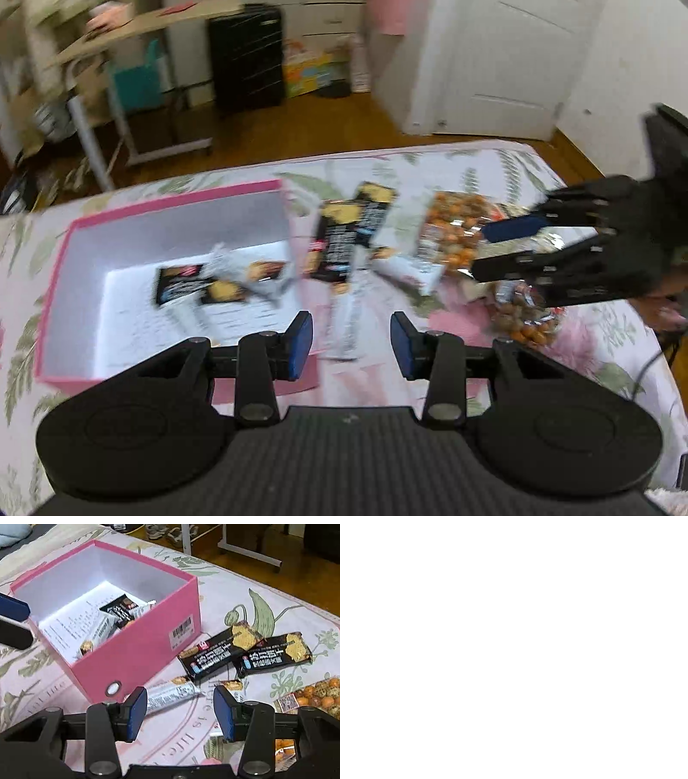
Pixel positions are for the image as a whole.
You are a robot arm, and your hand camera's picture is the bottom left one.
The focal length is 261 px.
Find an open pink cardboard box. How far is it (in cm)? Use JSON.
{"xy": [144, 648], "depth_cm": 33.7}
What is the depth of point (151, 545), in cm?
68.6
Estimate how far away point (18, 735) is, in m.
0.07
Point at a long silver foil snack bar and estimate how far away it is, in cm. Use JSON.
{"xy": [171, 694], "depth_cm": 32.8}
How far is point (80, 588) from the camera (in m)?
0.54
